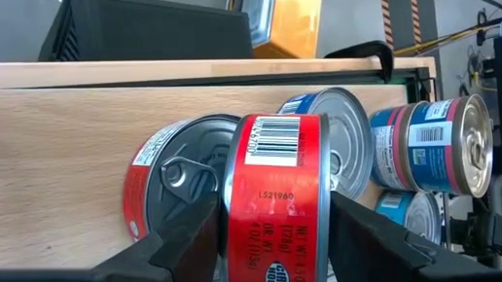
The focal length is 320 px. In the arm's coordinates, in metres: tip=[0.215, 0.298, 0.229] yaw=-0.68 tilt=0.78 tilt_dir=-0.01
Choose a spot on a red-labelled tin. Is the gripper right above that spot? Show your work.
Red-labelled tin: at (276, 213)
Spot straight below the gripper: (170, 195)
Offset right in the picture ≈ -0.011 m, after correcting for the viewing angle (in raw pixels, the point is right of the landing spot)
Offset up in the picture ≈ -0.002 m
Picture right, in the arm's axes = (cos(yaw), sin(yaw)) = (cos(-0.68), sin(-0.68)) = (0.778, -0.629)
Picture up, in the arm's axes = (-sin(yaw), cos(yaw)) = (0.629, 0.778)
Move = offset right × picture right + offset up × picture up = -0.011 × (0.778, -0.629) + (-0.002) × (0.629, 0.778) = (-0.010, 0.005) m
Goal = tip + move = (0.215, 0.298) + (-0.010, 0.005) = (0.205, 0.303) m
Distance to move = √((-0.010)² + 0.005²) = 0.011 m
Lined up (within 0.02 m)? 0.011 < 0.02, so yes
